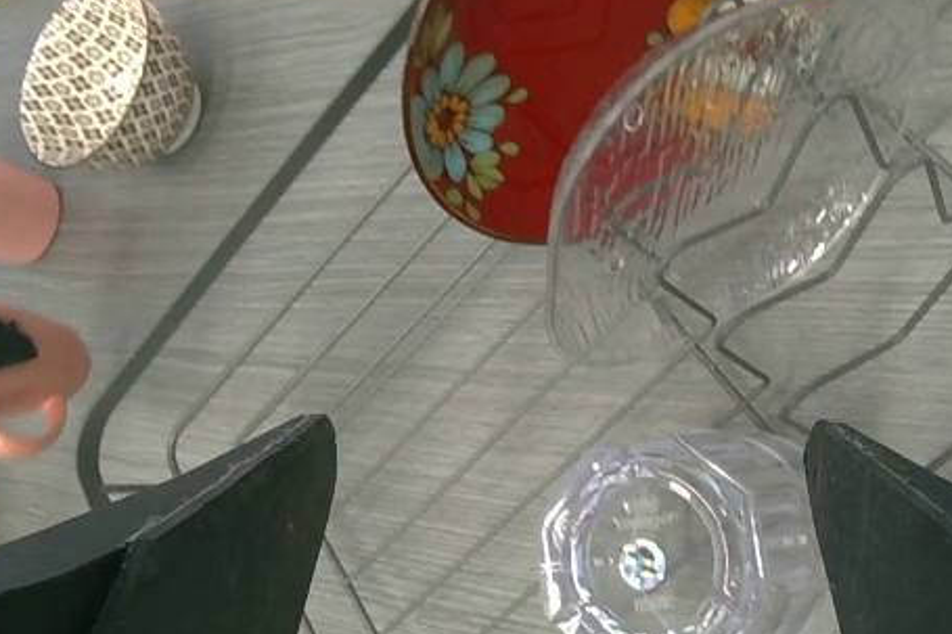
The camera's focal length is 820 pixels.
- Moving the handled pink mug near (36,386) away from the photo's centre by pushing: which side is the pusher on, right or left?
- Right
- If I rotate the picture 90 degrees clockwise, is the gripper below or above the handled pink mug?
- Below
